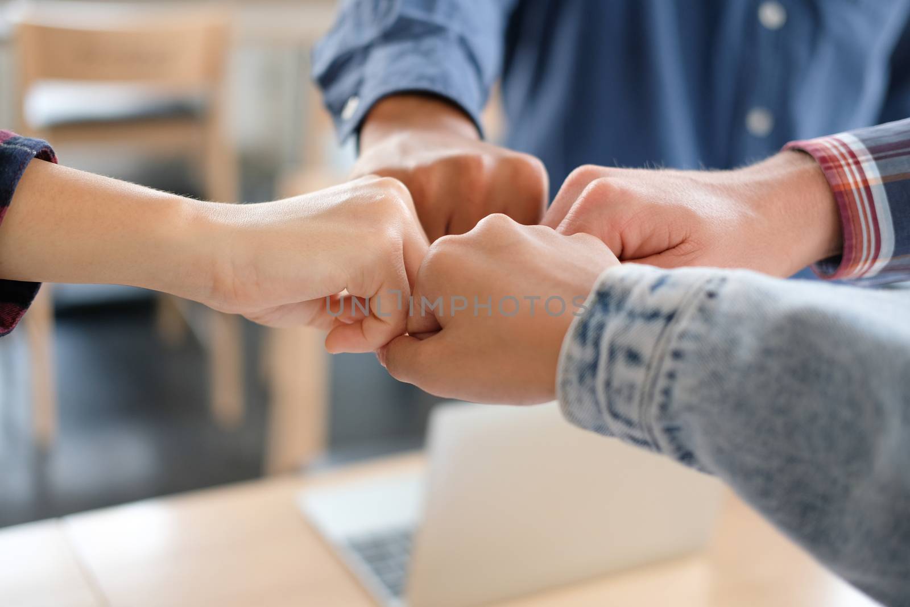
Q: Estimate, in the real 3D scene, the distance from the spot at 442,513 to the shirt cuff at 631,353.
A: 15.5 in
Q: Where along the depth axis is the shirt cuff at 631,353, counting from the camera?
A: 28.3 in
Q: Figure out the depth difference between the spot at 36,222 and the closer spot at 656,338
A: 4.8 in
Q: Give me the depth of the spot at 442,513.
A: 42.2 in
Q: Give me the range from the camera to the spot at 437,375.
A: 32.0 in
